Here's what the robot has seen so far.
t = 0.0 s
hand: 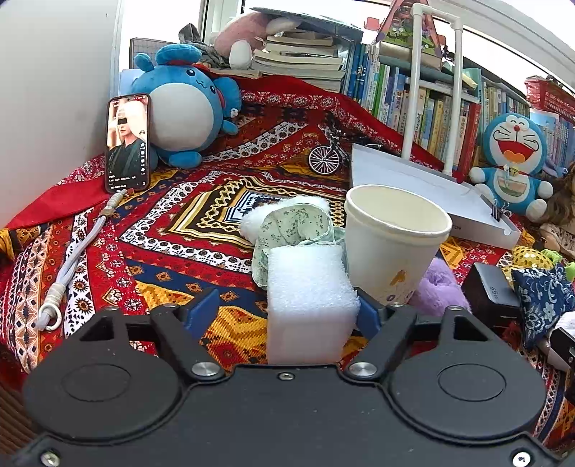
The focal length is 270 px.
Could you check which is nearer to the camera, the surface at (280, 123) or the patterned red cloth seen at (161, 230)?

patterned red cloth seen at (161, 230)

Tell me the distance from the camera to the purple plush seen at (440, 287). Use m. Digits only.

0.182

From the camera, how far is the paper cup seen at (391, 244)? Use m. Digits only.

0.146

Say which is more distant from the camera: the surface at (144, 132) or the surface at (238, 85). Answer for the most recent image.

surface at (238, 85)

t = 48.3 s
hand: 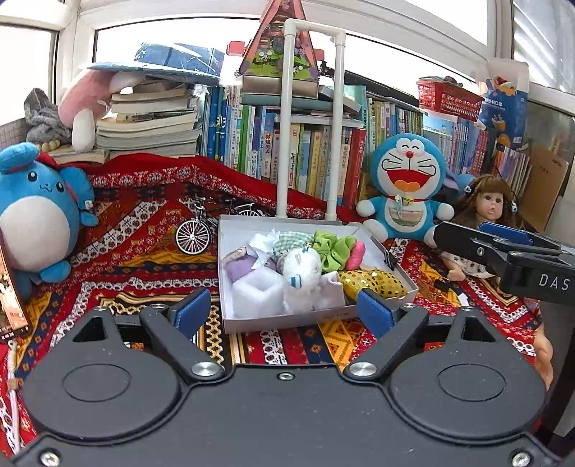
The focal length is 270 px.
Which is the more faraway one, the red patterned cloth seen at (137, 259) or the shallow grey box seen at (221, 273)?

red patterned cloth

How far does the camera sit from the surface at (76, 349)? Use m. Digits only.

0.054

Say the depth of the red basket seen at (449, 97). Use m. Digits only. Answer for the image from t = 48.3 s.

0.605

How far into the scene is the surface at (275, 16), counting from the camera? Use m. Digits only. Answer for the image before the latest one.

0.460

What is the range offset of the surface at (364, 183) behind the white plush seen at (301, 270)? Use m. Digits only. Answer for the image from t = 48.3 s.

0.290

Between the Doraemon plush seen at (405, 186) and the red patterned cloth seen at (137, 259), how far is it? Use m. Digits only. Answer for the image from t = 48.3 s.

0.550

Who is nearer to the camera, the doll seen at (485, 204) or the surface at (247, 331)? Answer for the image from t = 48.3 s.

surface at (247, 331)

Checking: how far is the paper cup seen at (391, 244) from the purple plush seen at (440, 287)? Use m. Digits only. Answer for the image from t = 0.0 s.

0.080

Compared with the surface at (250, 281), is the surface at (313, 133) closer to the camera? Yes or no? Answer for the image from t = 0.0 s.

No

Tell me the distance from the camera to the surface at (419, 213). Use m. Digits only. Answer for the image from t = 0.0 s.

0.187

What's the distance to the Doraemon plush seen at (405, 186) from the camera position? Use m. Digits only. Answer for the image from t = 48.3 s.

0.520

